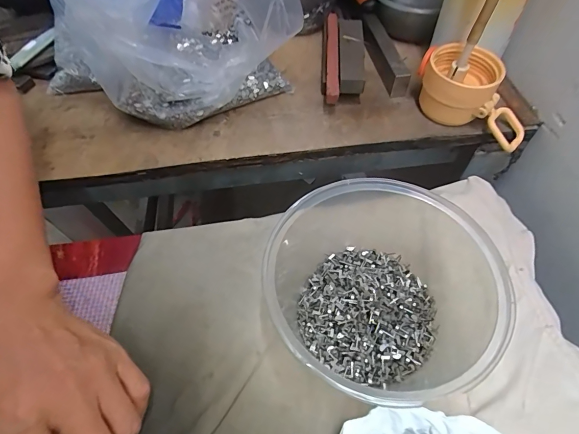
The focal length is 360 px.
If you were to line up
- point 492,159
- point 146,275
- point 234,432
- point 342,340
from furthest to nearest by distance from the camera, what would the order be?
point 492,159 → point 146,275 → point 342,340 → point 234,432

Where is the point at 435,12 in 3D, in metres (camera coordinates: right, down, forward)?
(0.154, -0.214, 0.377)

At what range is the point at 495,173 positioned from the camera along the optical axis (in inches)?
15.24

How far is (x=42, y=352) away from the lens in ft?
0.640

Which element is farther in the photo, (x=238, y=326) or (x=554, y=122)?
(x=554, y=122)

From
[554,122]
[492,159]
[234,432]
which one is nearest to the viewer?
[234,432]

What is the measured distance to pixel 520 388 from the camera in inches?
9.43

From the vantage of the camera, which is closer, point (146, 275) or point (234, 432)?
point (234, 432)

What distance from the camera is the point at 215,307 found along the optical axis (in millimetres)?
274

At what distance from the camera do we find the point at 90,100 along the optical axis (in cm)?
37.1

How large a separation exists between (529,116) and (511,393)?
261mm

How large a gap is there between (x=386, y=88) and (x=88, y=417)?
374 millimetres

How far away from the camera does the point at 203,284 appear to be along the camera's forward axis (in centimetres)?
28.5

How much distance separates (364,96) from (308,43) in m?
0.121

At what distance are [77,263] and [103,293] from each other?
49 millimetres

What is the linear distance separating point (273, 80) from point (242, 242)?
171 millimetres

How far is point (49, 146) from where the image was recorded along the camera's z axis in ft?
1.101

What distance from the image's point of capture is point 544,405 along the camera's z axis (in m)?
0.234

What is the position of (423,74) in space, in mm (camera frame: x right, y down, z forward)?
(126, -134, 339)

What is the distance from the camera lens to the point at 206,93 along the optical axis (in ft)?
1.101

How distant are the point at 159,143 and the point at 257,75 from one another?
4.62 inches

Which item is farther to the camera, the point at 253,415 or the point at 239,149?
the point at 239,149

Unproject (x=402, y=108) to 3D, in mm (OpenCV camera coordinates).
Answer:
(114, -110, 363)
